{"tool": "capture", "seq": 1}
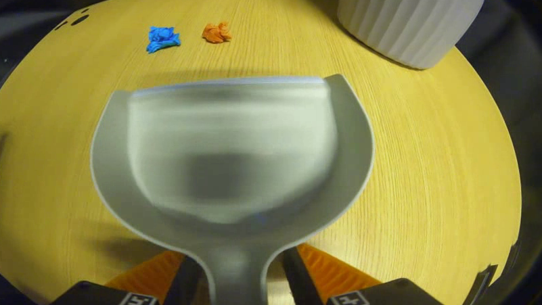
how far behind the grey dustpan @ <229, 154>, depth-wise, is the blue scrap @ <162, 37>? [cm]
Roughly 3.3 cm

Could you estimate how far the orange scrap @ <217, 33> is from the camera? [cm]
Roughly 20.8 cm

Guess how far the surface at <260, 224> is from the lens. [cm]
Roughly 14.8 cm

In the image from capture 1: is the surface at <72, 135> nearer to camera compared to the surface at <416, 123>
Yes

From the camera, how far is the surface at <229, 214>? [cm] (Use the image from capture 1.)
Roughly 14.9 cm

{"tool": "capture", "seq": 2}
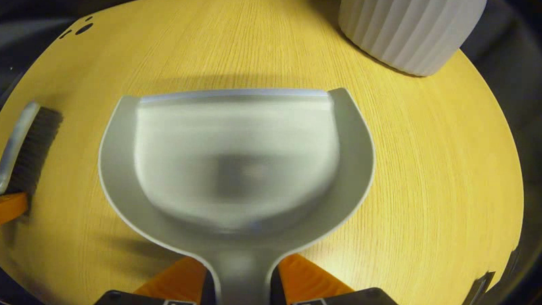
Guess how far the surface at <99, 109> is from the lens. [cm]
Roughly 20.5 cm

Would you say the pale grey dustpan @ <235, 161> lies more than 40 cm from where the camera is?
No

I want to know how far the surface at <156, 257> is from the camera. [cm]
Roughly 15.0 cm

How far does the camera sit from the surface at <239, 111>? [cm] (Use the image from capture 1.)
Roughly 18.1 cm

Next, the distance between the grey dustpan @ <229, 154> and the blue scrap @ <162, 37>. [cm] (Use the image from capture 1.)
Roughly 18.7 cm

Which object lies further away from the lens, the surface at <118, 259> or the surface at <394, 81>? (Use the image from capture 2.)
The surface at <394, 81>

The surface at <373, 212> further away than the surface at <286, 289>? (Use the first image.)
Yes

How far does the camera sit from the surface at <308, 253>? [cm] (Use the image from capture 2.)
Roughly 16.5 cm

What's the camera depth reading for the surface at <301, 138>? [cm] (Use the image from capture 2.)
Roughly 17.9 cm

